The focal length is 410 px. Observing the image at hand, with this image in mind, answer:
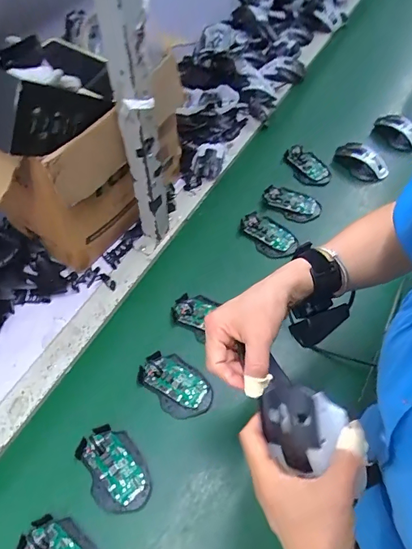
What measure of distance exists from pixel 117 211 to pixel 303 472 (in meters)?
0.52

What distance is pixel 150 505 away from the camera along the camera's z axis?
0.52m

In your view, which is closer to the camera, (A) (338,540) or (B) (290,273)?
(A) (338,540)

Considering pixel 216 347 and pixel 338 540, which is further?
pixel 216 347

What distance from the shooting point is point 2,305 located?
68.9 cm

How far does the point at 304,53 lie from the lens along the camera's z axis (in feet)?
3.64

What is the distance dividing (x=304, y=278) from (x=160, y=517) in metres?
0.35

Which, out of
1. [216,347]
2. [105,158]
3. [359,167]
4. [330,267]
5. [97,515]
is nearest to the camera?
[216,347]

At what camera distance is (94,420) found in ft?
1.90

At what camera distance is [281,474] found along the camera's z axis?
0.31 metres

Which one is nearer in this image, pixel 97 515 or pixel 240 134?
pixel 97 515

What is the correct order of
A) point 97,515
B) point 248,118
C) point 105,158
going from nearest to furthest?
point 97,515, point 105,158, point 248,118

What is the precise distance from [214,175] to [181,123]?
161mm

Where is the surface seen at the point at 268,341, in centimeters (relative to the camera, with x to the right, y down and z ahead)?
(5.7, 6.1, 37.4)

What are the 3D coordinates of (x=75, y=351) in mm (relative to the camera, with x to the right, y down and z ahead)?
(-206, 122, 648)

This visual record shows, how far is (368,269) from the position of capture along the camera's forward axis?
1.474ft

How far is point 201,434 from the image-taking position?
57.4 centimetres

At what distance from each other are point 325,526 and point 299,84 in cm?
102.5

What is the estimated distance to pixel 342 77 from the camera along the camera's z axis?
1.11 metres

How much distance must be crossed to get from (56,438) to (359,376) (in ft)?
1.46

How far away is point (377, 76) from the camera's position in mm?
1170

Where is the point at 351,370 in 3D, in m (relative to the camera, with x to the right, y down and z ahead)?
(0.222, 0.147, 0.627)

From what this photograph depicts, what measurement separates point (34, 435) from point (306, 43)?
1.16 metres
